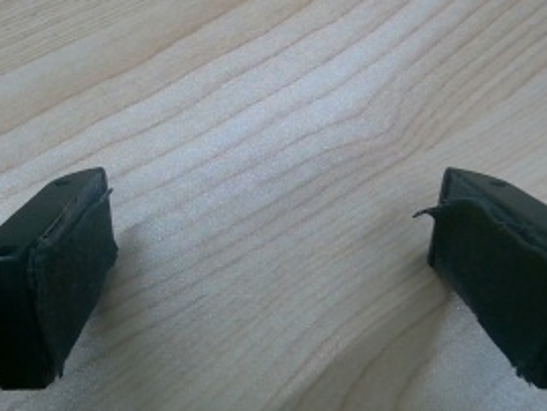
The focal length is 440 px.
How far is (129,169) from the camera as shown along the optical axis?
11.3 cm

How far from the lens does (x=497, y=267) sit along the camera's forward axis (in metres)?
0.080

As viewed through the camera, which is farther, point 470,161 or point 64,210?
point 470,161

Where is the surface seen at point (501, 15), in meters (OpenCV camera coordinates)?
(0.073, -0.061, 0.146)

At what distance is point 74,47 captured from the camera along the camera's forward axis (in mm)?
126

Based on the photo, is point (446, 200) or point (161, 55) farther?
point (161, 55)

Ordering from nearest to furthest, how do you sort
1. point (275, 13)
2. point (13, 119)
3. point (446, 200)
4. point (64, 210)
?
point (64, 210) → point (446, 200) → point (13, 119) → point (275, 13)

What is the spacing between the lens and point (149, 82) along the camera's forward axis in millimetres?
124

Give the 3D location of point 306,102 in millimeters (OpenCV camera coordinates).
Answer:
(9, -29, 126)

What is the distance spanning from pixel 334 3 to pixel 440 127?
2.10 inches

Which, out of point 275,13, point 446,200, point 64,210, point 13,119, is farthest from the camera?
point 275,13

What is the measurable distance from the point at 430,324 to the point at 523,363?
0.094ft

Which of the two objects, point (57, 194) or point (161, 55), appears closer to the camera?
point (57, 194)

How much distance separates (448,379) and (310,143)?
0.066 m

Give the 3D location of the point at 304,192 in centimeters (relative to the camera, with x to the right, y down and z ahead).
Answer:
(0.8, -0.3, 11.5)

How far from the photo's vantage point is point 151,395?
0.093 meters

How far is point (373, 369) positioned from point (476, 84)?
0.291 feet

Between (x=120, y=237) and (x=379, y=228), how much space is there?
0.064m

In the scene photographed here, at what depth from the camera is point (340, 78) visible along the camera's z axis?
131mm

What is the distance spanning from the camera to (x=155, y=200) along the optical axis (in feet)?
0.363

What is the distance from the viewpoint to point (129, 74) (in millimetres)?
125

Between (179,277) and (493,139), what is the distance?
93 millimetres

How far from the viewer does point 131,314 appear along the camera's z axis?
10.0 cm
